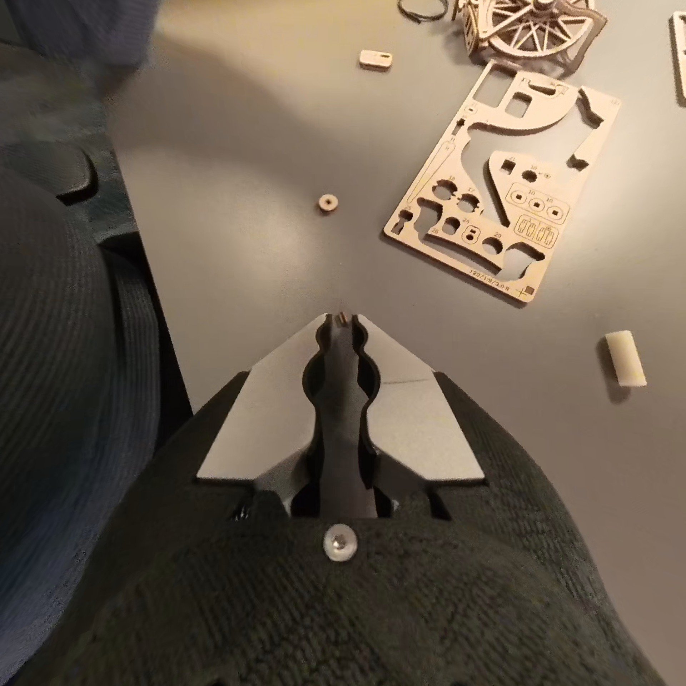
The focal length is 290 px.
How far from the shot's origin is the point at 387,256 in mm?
166

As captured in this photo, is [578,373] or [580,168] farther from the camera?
[580,168]

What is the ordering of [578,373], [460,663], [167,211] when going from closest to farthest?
[460,663], [578,373], [167,211]

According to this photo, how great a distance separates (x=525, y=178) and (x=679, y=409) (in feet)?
0.495

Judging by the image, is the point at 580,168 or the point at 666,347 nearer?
the point at 666,347

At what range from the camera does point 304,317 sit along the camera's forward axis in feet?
0.515

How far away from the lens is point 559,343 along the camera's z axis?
0.497ft

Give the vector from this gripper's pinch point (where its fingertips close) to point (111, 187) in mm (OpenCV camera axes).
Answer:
(-804, -526, 848)

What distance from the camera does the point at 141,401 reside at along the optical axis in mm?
199

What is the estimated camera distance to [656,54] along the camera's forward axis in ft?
0.677

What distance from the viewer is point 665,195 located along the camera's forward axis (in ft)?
0.574

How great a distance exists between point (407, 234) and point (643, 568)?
0.190 meters

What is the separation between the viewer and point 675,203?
17.3cm

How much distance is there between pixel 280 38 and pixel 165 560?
0.311 m

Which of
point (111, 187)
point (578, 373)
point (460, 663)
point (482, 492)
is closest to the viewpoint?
point (460, 663)

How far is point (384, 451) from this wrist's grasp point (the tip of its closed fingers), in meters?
0.093

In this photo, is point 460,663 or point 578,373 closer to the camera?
point 460,663

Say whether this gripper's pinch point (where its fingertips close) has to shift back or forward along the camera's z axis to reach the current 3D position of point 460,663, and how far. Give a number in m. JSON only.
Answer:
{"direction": "back", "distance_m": 0.115}

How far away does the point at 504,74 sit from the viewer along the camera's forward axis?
7.98 inches

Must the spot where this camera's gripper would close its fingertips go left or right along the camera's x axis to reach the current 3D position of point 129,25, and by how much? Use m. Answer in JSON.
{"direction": "left", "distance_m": 0.138}

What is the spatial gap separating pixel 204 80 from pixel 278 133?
0.074 meters

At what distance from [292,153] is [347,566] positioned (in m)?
0.214

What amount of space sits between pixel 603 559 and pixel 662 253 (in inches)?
6.55

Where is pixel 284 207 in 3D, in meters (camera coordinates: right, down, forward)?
(-0.035, -0.082, 0.176)

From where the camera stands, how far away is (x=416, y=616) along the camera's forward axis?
0.138ft

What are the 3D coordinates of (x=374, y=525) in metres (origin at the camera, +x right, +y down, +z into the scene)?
(0.006, 0.033, 0.053)

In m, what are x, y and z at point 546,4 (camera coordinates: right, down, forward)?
(0.133, -0.221, 0.188)
